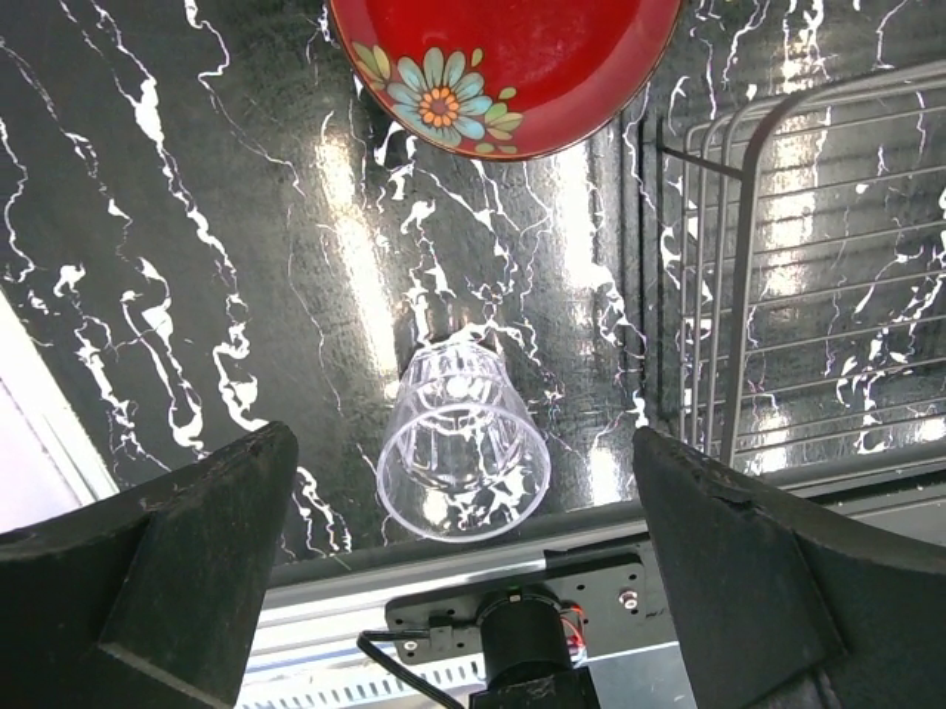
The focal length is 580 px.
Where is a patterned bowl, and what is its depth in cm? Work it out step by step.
Location: (500, 80)
Endpoints: (361, 79), (645, 79)
Apparent span = 645 - 361 = 284 px
Real span ≈ 13.0 cm
Distance from the camera = focal length · real span / apparent span = 580 · 13.0 / 284 = 26.5 cm
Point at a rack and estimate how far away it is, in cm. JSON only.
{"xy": [809, 276], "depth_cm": 34.3}
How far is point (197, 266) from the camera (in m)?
0.31
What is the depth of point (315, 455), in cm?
37.1
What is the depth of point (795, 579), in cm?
7.7
